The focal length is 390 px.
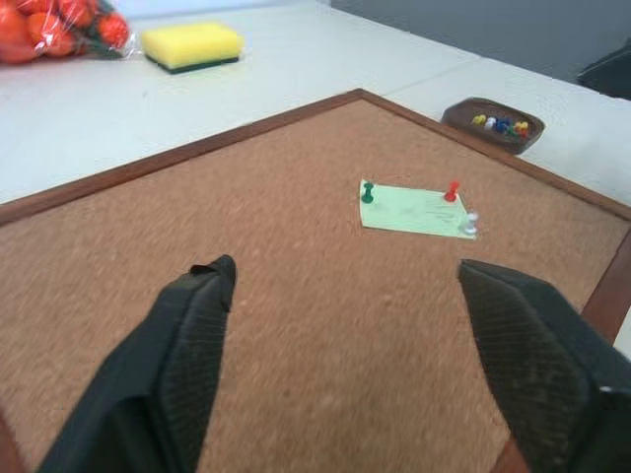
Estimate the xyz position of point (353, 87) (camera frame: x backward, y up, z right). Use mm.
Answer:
(-455, 180, 45)

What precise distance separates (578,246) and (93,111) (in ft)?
1.322

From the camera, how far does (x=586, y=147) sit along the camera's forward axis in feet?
1.302

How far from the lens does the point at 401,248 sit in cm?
23.5

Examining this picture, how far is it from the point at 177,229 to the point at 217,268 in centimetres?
14.1

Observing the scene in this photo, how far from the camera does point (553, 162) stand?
0.363 metres

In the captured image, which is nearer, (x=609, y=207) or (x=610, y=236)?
(x=610, y=236)

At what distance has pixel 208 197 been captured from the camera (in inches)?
9.96

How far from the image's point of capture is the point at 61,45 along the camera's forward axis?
411 mm

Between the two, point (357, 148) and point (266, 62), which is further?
point (266, 62)

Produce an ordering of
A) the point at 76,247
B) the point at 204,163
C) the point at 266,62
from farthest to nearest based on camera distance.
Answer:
the point at 266,62 > the point at 204,163 > the point at 76,247

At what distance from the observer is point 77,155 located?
294mm

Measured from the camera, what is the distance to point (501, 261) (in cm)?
23.4

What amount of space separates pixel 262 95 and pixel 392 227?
0.795 ft

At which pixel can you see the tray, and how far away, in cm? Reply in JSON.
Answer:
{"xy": [493, 123], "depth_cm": 38.7}

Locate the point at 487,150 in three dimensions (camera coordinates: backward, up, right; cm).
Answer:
(-34.2, 8.0, 15.2)

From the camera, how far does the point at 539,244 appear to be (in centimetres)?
25.0
